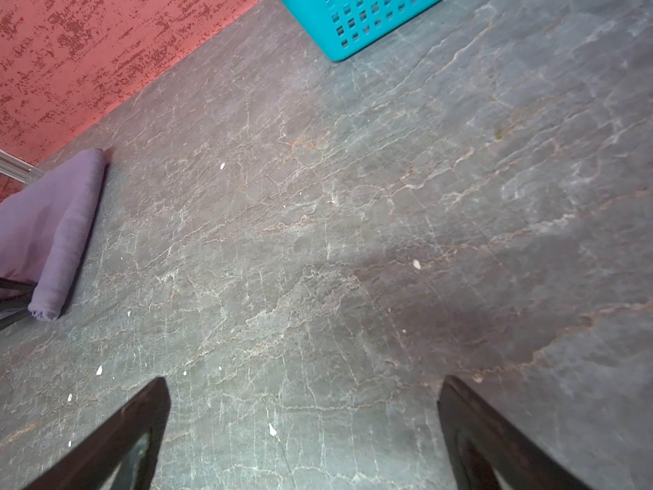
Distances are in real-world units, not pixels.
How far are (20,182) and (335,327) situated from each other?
3.154 ft

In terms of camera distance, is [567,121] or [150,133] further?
[150,133]

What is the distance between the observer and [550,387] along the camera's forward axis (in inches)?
5.54

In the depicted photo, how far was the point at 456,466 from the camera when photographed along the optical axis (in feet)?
0.299

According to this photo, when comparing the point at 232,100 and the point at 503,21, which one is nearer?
the point at 503,21

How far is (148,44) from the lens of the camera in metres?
0.452

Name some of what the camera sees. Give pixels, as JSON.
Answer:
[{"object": "trousers", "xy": [53, 220]}]

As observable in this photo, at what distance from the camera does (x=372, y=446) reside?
15.8cm

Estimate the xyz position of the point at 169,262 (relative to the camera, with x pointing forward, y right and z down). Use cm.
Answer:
(28.2, -17.1, 1.7)

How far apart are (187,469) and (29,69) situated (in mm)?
700

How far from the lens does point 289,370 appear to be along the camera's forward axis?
0.626 feet

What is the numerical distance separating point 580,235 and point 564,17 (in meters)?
0.152

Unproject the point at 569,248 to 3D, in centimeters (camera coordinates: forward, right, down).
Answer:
(15.6, 12.6, 0.2)

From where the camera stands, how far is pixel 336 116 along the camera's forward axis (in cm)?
25.7

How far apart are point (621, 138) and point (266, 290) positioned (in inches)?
9.21

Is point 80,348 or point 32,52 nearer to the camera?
point 80,348

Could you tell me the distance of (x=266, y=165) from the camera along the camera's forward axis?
272 millimetres

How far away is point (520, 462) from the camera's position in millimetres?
67
